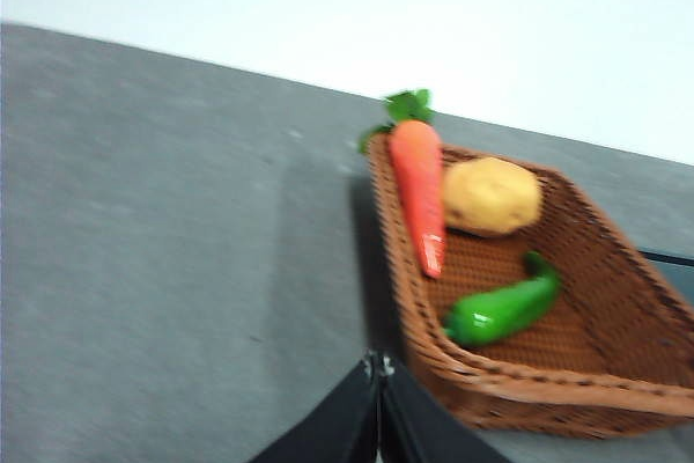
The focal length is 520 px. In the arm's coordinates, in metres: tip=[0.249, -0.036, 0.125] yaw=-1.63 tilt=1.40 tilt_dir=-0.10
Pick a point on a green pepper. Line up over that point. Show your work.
Green pepper: pixel (506, 311)
Going straight down, the gripper lands: below the image
Error right in the image ≈ 0.098 m
Error up in the image ≈ 0.156 m
Image right, in the arm's axes = (cos(yaw), sin(yaw)) = (cos(-1.63), sin(-1.63)) = (-0.059, -0.998)
Image up, in the arm's axes = (-sin(yaw), cos(yaw)) = (0.998, -0.059)
Move = error right × image right + error up × image up = 0.098 × (-0.059, -0.998) + 0.156 × (0.998, -0.059) = (0.150, -0.107) m
Goal = tip + move = (0.249, -0.036) + (0.150, -0.107) = (0.399, -0.143) m
Distance to move = √(0.150² + (-0.107)²) = 0.184 m
Lined up before the move (within 0.02 m)? 0.184 ≥ 0.02, so no
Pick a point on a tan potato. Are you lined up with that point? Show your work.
Tan potato: pixel (494, 195)
Going straight down, the gripper lands: below the image
Error right in the image ≈ 0.106 m
Error up in the image ≈ 0.283 m
Image right, in the arm's axes = (cos(yaw), sin(yaw)) = (cos(-1.63), sin(-1.63)) = (-0.059, -0.998)
Image up, in the arm's axes = (-sin(yaw), cos(yaw)) = (0.998, -0.059)
Move = error right × image right + error up × image up = 0.106 × (-0.059, -0.998) + 0.283 × (0.998, -0.059) = (0.276, -0.122) m
Goal = tip + move = (0.249, -0.036) + (0.276, -0.122) = (0.525, -0.158) m
Distance to move = √(0.276² + (-0.122)²) = 0.302 m
Lined up (within 0.02 m)? 0.302 ≥ 0.02, so no
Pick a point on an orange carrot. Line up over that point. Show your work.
Orange carrot: pixel (419, 193)
Going straight down, the gripper lands: below the image
Error right in the image ≈ 0.046 m
Error up in the image ≈ 0.263 m
Image right, in the arm's axes = (cos(yaw), sin(yaw)) = (cos(-1.63), sin(-1.63)) = (-0.059, -0.998)
Image up, in the arm's axes = (-sin(yaw), cos(yaw)) = (0.998, -0.059)
Move = error right × image right + error up × image up = 0.046 × (-0.059, -0.998) + 0.263 × (0.998, -0.059) = (0.260, -0.061) m
Goal = tip + move = (0.249, -0.036) + (0.260, -0.061) = (0.509, -0.097) m
Distance to move = √(0.260² + (-0.061)²) = 0.267 m
Lined up before the move (within 0.02 m)? 0.267 ≥ 0.02, so no
